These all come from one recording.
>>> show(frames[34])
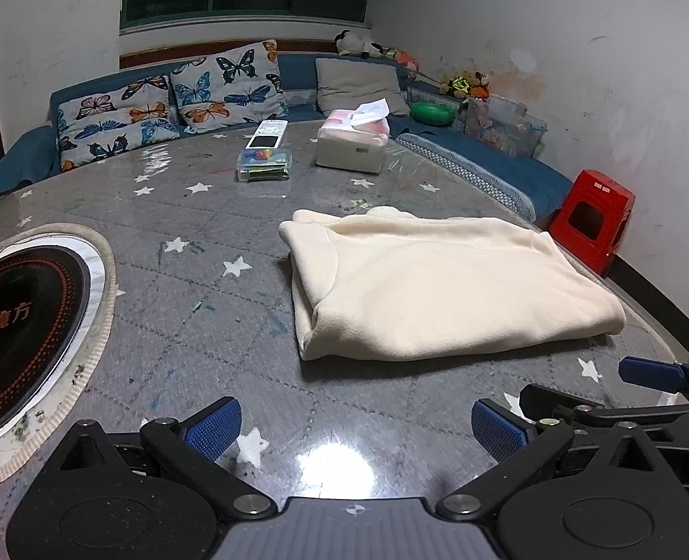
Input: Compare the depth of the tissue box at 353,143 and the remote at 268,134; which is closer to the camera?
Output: the tissue box
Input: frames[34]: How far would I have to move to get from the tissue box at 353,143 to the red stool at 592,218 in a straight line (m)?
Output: ~1.516 metres
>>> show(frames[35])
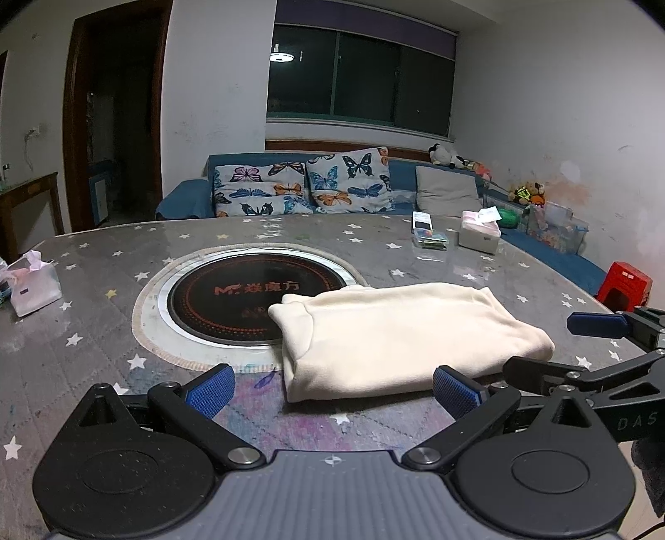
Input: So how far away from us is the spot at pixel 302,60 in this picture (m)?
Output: ~2.300 metres
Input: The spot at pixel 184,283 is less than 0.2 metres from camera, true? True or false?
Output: false
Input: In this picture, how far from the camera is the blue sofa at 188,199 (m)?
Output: ~1.383 metres
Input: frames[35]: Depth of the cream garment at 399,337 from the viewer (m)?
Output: ~0.284 metres
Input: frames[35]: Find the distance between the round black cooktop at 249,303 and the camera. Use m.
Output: ~0.367 metres
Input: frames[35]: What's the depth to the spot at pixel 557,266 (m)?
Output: ~1.479 metres
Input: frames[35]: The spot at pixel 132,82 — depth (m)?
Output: ~2.428 metres
